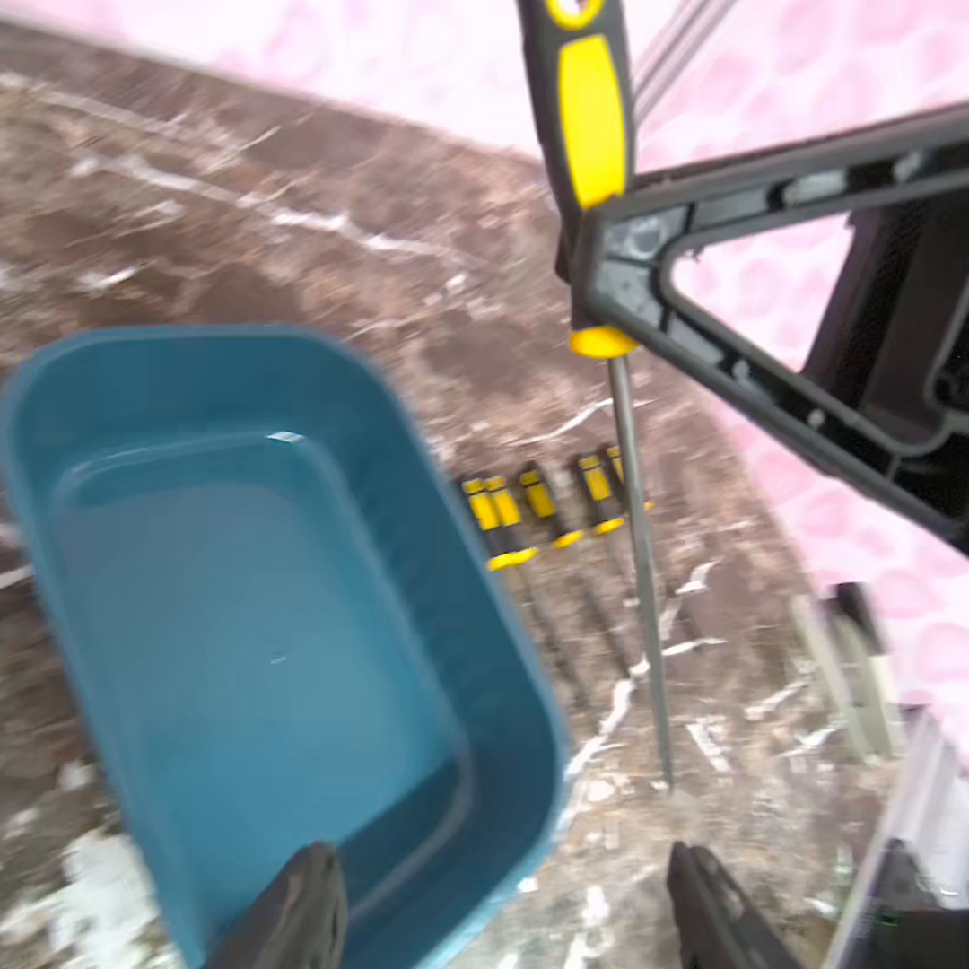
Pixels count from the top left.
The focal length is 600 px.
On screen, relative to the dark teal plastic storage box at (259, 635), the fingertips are lower.
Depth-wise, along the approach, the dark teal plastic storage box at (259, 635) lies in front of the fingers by 16.6 cm.
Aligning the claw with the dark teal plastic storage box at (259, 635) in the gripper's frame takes 11.1 cm to the left and 7.5 cm down.
